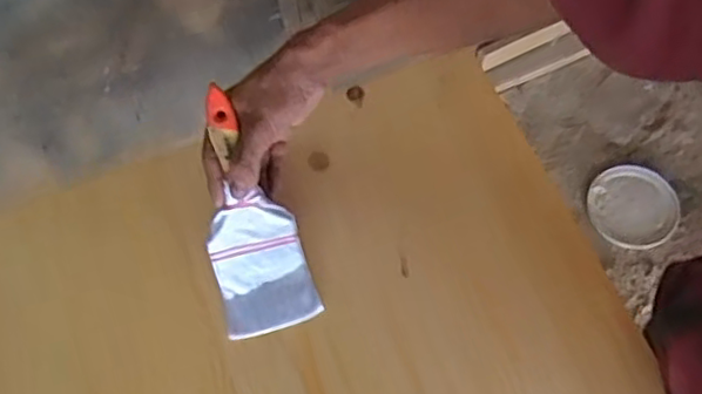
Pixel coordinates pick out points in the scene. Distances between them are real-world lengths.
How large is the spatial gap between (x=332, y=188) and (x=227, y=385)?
20.2cm

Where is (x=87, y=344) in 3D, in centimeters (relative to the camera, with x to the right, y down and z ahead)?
(-22.3, 12.4, 62.6)

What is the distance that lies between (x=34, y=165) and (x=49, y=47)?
245 millimetres

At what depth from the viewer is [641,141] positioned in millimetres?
1547

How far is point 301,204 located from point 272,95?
132mm

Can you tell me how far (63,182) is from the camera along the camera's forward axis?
115.3 centimetres

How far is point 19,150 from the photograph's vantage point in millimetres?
1061

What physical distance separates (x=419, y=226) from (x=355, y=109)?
0.438 ft

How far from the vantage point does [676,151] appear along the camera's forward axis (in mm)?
1531

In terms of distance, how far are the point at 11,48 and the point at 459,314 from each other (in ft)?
2.050

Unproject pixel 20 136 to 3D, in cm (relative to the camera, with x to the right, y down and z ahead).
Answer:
(-46.3, -8.5, 103.8)

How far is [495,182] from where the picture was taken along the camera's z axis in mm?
692

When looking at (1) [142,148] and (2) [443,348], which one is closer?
(2) [443,348]

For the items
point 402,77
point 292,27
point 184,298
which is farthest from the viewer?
point 292,27

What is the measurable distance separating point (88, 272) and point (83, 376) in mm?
88

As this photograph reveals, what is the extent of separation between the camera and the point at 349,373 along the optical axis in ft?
2.190

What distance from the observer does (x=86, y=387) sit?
0.617 metres

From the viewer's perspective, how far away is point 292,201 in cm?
69.1

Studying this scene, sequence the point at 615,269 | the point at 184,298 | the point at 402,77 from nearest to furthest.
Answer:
the point at 184,298
the point at 402,77
the point at 615,269

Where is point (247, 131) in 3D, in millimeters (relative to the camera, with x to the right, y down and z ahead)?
(-83, -52, 595)

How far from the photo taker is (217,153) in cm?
61.2

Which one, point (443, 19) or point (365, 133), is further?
point (365, 133)

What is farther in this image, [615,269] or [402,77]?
[615,269]
